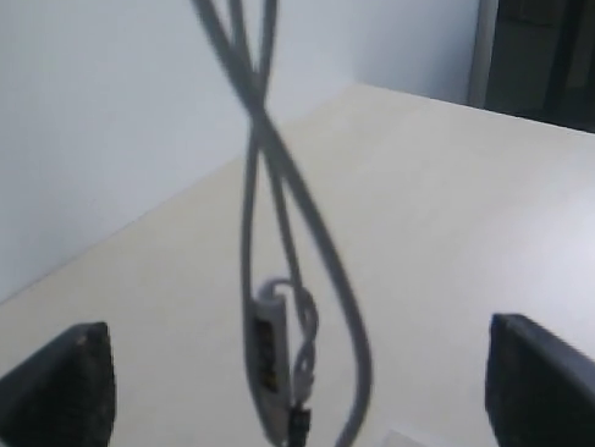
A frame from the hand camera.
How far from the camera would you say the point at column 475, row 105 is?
Estimated at 1.613m.

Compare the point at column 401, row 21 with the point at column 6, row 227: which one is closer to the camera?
the point at column 6, row 227

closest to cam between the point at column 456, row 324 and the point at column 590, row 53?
The closer one is the point at column 456, row 324.

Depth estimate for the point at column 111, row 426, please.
About 0.121m.

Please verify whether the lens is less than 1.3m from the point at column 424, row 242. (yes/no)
yes

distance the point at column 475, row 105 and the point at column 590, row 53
roughly 1.311m

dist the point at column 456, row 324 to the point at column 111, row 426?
They're about 0.490m apart.

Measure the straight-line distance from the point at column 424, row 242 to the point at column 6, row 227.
Close to 0.439m.

